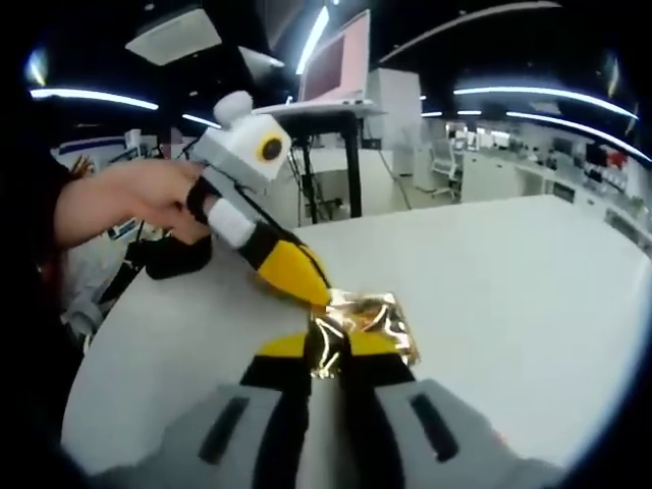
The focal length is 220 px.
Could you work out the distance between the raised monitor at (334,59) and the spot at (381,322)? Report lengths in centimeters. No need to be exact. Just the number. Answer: 55
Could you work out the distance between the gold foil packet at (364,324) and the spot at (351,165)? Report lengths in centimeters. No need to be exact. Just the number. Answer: 54
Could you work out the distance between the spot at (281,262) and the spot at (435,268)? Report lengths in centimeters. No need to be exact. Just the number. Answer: 14
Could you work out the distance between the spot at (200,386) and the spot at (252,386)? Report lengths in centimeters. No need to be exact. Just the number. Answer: 7
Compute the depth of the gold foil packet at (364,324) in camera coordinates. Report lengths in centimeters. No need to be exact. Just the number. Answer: 13
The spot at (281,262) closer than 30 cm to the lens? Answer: Yes.
